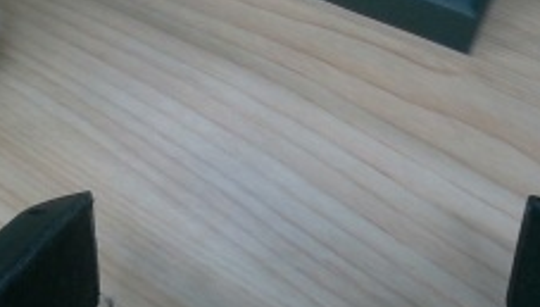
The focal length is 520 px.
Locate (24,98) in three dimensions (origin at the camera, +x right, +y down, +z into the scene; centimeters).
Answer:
(-7.3, -1.6, 15.2)

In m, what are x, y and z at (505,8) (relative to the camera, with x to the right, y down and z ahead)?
(0.077, -0.047, 0.176)

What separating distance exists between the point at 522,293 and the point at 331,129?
0.068 meters

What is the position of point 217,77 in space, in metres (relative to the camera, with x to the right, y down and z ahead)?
(-0.016, -0.022, 0.157)

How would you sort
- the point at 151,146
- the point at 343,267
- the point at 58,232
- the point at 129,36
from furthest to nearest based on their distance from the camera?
1. the point at 129,36
2. the point at 151,146
3. the point at 343,267
4. the point at 58,232

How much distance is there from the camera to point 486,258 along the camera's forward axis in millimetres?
121

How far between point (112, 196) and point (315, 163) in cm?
5.3

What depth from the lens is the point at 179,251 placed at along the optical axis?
0.122 metres

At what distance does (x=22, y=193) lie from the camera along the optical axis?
0.132m

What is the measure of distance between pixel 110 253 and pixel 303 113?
6.5cm

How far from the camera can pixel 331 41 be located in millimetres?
166

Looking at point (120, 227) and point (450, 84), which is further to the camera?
point (450, 84)

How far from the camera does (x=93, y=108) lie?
14.9 centimetres

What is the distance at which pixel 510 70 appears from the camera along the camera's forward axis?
158 millimetres

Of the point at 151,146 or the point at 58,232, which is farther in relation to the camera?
the point at 151,146

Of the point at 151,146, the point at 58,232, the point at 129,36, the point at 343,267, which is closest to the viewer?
the point at 58,232

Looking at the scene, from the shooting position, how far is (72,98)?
152mm

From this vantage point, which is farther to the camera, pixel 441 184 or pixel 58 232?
pixel 441 184

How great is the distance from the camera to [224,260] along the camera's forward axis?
4.73 inches

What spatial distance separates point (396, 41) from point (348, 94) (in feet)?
0.091

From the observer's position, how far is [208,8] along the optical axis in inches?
6.93

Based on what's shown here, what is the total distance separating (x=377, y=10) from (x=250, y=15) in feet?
0.132
